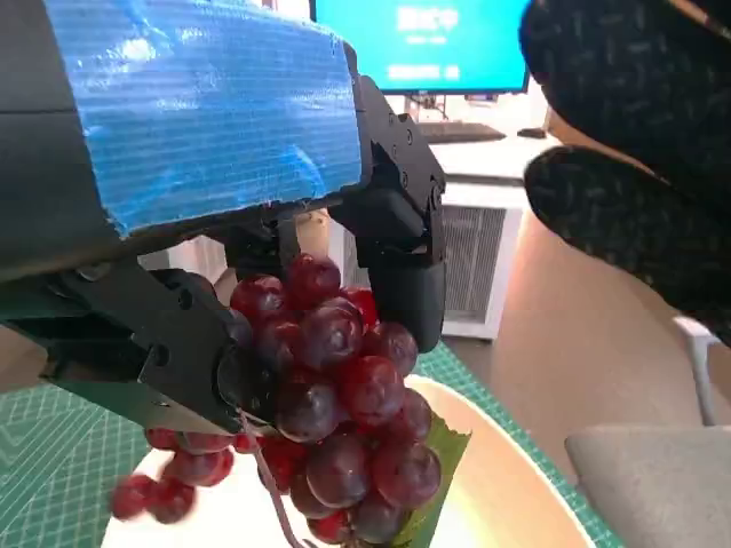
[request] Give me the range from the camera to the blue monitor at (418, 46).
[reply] 1.17 meters
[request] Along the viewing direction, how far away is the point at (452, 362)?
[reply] 0.43 meters
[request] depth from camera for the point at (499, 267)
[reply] 1.60 meters
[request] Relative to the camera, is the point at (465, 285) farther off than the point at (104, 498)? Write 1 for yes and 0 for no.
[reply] 1
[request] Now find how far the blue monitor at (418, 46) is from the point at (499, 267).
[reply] 0.79 meters
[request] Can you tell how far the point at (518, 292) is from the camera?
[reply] 2.04 meters
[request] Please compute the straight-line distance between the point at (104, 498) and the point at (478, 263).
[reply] 1.44 meters
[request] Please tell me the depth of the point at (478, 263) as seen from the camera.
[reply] 1.60 meters
